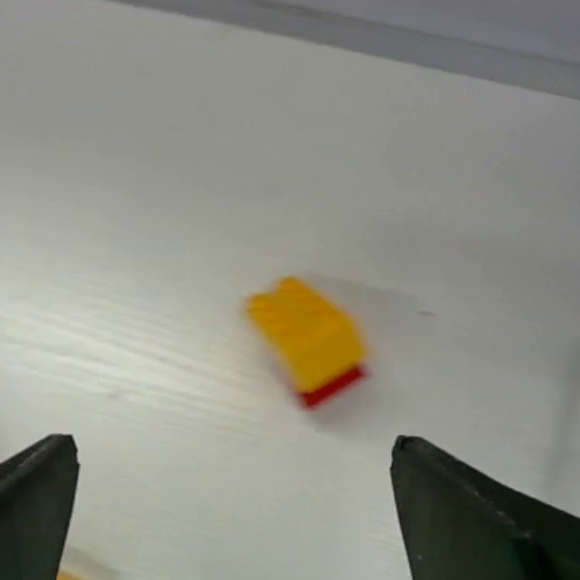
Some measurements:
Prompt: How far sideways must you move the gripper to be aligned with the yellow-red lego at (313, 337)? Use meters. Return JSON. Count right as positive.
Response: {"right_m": 0.031}

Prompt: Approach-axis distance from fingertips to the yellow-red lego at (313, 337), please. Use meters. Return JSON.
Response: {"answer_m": 0.087}

